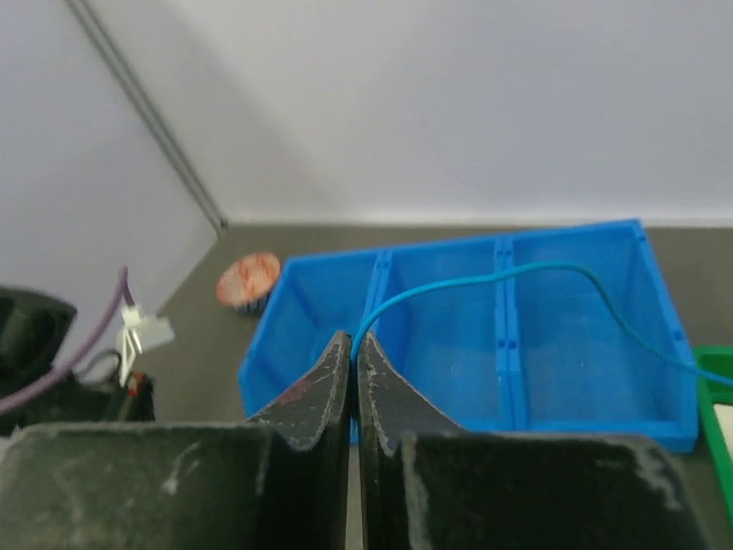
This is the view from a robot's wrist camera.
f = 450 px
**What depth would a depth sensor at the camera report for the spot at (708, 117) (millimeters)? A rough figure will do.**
557 millimetres

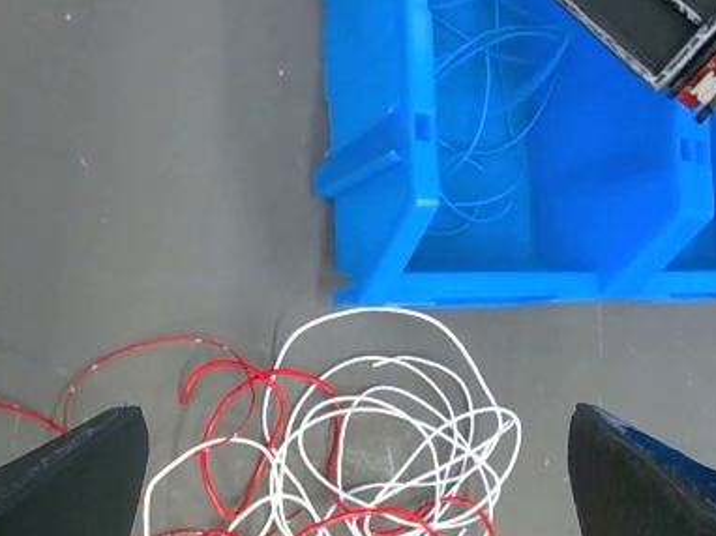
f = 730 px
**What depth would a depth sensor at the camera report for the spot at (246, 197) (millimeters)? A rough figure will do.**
377 millimetres

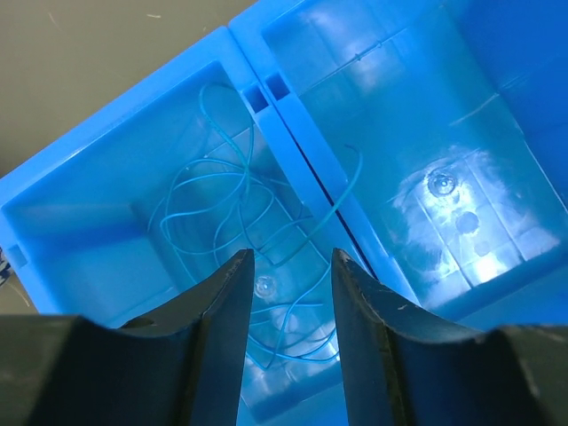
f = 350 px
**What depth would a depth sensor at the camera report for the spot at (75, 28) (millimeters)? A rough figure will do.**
279 millimetres

